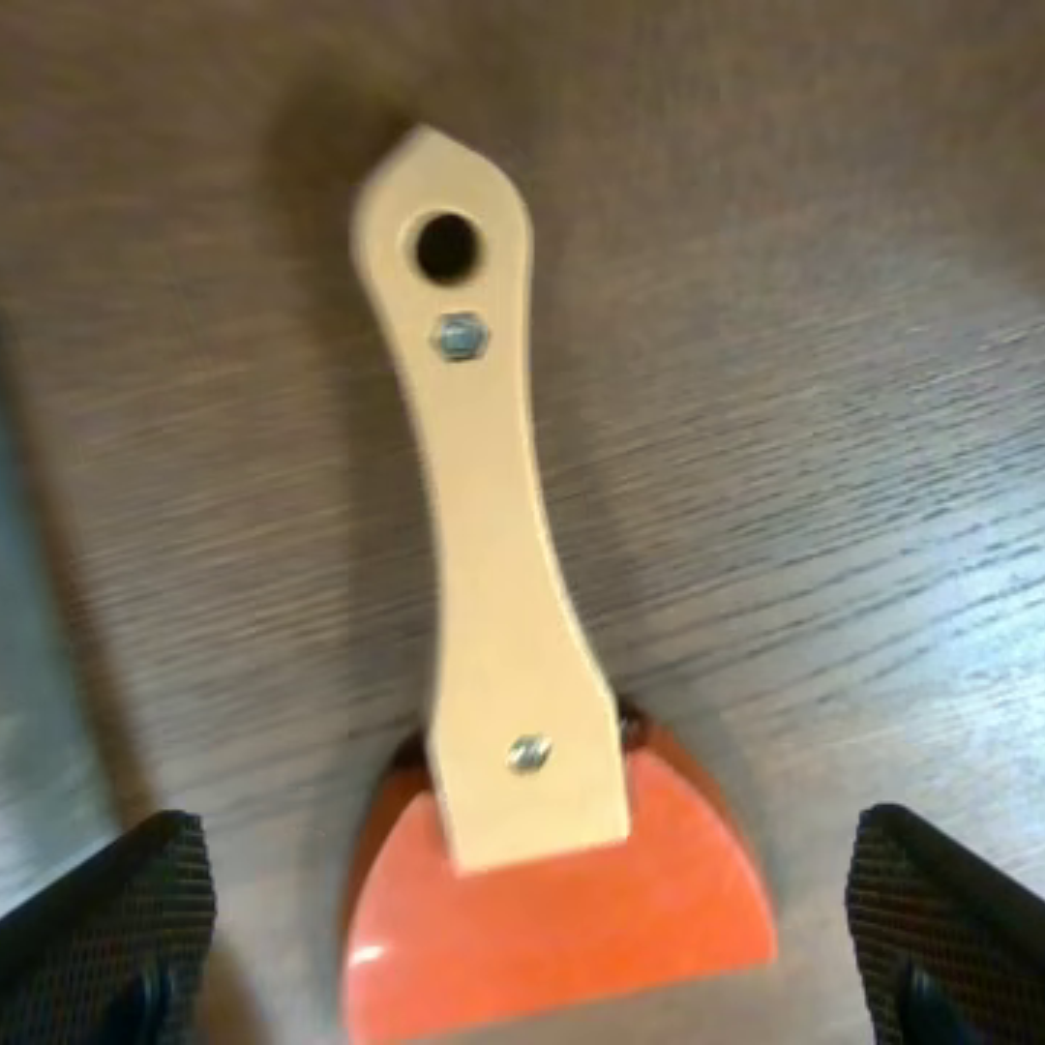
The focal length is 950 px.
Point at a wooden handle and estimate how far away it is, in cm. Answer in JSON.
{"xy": [523, 709], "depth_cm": 16.6}
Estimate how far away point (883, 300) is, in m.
0.165
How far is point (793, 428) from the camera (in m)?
0.171
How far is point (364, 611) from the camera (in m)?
0.172
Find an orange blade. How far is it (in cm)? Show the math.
Position in the image: (613, 918)
Opposite edges: (350, 929), (742, 843)
Apparent span = sqrt((742 - 350)^2 + (929 - 843)^2) = 401 px
True span ≈ 8.0 cm
Distance from the camera = focal length * true span / apparent span = 950 * 8.0 / 401 = 19.0 cm
